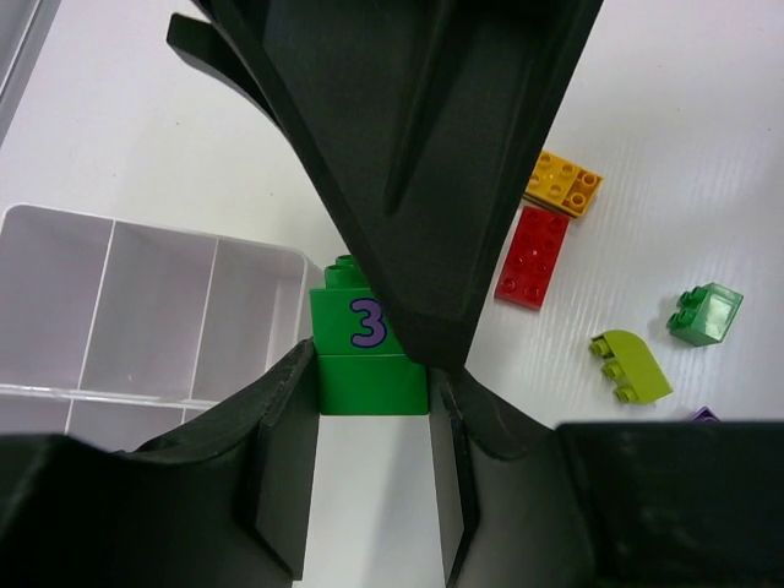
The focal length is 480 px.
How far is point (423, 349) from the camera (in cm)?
10.0
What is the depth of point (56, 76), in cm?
43.5
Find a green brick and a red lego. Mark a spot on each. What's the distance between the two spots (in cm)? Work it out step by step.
Green brick: pixel (708, 306), depth: about 28.0 cm
Red lego: pixel (540, 232), depth: about 31.7 cm
Difference across the image: about 10.1 cm
Depth difference = 31.7 - 28.0 = 3.7 cm
Total distance = sqrt(difference across the image^2 + depth difference^2) = sqrt(10.1^2 + 3.7^2) = 10.8 cm
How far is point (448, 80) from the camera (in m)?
0.089
